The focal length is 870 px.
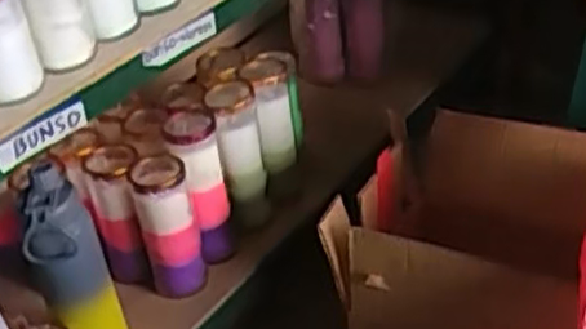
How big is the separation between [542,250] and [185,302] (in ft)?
1.625

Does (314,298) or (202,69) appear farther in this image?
(202,69)

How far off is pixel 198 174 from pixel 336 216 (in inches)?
8.90

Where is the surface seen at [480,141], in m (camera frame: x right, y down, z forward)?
(0.269, -0.033, 1.241)

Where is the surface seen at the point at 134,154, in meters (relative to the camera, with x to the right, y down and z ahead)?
(-0.217, -0.014, 1.196)

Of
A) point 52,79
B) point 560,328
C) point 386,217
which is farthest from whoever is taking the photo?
point 386,217

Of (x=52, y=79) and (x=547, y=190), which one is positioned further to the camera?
(x=547, y=190)

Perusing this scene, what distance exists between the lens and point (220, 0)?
1014 millimetres

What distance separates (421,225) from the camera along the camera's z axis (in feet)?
4.185

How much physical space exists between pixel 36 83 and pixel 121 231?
390 mm

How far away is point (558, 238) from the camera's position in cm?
119.1

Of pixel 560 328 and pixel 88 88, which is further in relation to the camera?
pixel 560 328

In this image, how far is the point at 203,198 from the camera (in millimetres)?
1197

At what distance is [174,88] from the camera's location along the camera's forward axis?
1.335 m

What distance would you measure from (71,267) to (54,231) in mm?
49

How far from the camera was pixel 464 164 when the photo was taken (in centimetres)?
126.0

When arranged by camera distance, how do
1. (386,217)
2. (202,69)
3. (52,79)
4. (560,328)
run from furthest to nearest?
1. (202,69)
2. (386,217)
3. (560,328)
4. (52,79)

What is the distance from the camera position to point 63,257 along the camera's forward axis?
38.38 inches

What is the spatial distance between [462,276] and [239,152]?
15.39 inches

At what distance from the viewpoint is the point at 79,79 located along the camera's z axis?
87.3cm

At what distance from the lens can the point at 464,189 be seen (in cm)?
126.2

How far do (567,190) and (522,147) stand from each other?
8.6 cm

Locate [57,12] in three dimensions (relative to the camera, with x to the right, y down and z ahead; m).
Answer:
(-0.229, -0.148, 0.850)
